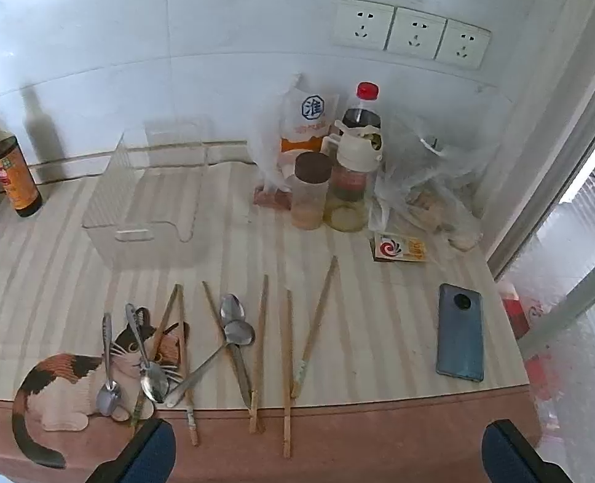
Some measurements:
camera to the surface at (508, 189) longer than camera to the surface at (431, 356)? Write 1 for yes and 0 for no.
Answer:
1
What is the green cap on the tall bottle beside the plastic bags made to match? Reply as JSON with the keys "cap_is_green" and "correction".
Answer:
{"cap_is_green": false, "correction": "The cap on that bottle is red, not green."}
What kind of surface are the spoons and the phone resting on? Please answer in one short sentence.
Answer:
They are on a surface with a striped covering that has a picture of a cat on it.
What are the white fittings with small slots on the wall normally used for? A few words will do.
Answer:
Plugging in electrical devices
